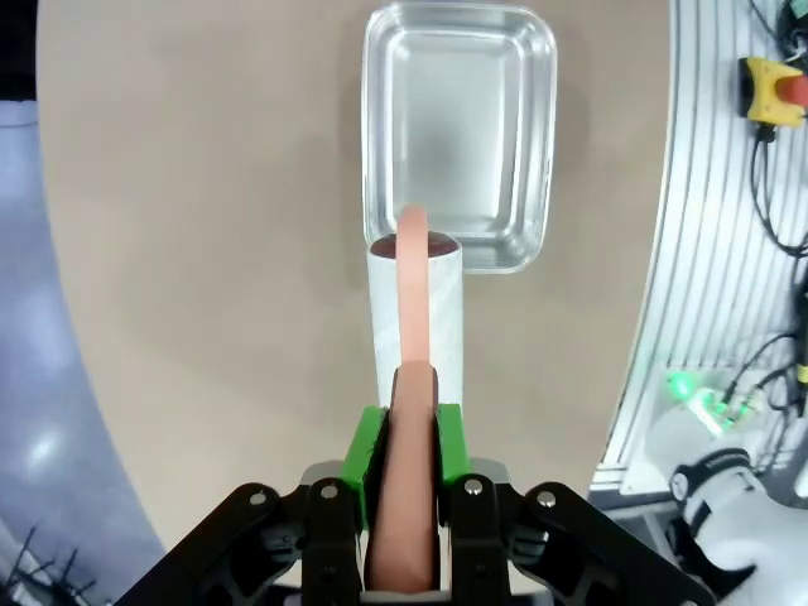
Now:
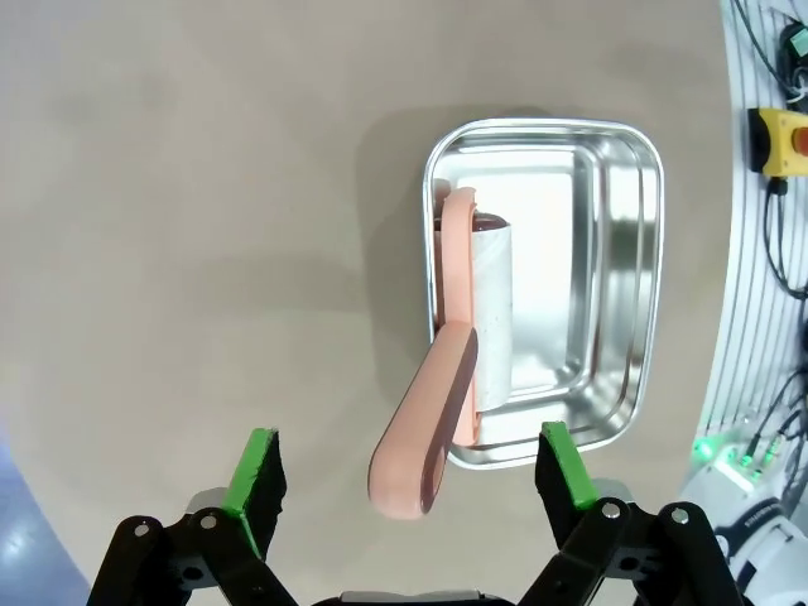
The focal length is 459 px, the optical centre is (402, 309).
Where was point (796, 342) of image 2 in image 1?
[787, 302]
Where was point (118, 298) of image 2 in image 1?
[166, 127]
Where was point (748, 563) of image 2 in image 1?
[703, 504]
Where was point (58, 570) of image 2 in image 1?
[78, 461]
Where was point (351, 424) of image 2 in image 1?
[318, 237]
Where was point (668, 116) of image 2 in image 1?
[599, 24]
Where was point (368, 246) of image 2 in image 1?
[342, 98]
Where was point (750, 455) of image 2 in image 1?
[725, 402]
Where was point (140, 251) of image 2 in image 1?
[187, 95]
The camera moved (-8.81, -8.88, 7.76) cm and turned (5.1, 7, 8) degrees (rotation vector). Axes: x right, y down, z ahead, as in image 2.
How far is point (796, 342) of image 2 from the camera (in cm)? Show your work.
Match in image 1: (787, 302)
Lens distortion: too large to triangulate
Estimated depth ≈ 52.0 cm
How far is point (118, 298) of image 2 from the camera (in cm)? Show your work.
Match in image 1: (166, 127)
Lens distortion: too large to triangulate
Estimated depth ≈ 24.6 cm
